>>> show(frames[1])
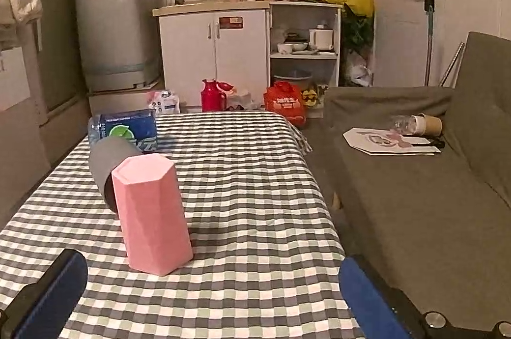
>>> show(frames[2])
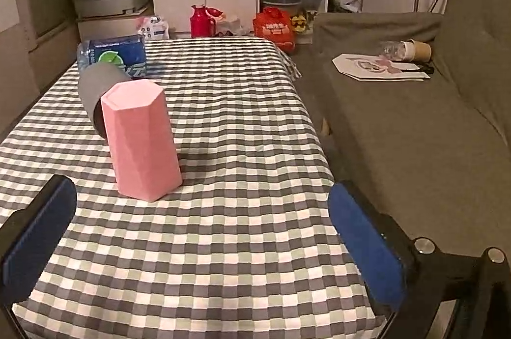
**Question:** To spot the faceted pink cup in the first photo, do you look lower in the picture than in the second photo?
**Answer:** yes

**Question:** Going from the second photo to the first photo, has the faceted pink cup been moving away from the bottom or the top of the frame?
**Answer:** the top

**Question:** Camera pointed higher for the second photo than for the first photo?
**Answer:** no

